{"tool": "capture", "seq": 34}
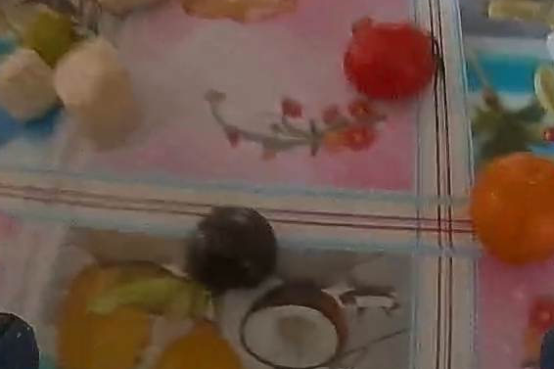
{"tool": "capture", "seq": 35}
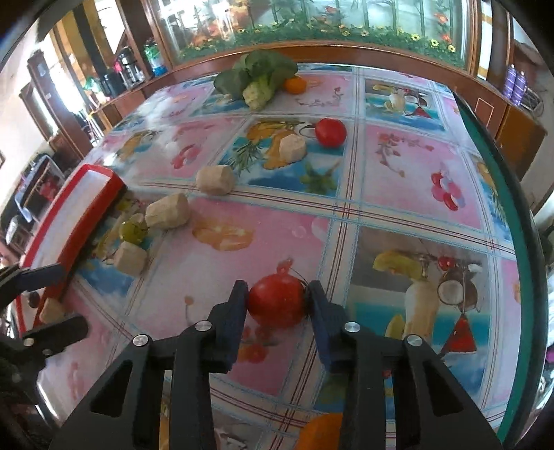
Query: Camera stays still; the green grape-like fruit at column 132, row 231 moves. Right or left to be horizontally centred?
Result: Right
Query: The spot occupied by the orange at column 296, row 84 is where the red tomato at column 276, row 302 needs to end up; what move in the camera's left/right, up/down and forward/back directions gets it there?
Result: Right by 3.2 cm, up by 25.5 cm, forward by 16.2 cm
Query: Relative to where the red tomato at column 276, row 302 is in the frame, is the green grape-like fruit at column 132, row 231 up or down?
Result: Up
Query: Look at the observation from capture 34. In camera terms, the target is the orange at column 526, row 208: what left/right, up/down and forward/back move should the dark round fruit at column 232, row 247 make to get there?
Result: Right by 8.9 cm, up by 1.2 cm, back by 0.9 cm
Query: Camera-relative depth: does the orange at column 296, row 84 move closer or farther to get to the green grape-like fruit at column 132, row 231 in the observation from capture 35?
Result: Closer
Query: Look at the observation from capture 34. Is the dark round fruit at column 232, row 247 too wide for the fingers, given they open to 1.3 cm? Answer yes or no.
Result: Yes
